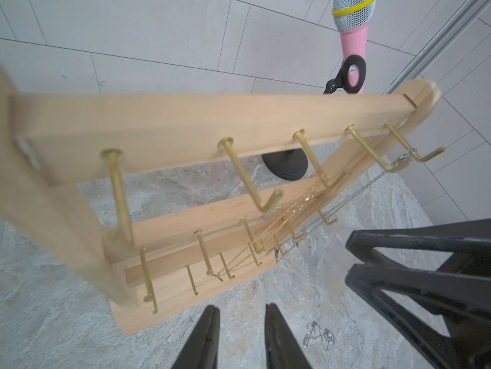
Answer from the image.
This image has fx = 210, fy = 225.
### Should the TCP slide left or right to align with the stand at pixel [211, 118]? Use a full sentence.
The stand at pixel [211, 118] is positioned to the gripper's left.

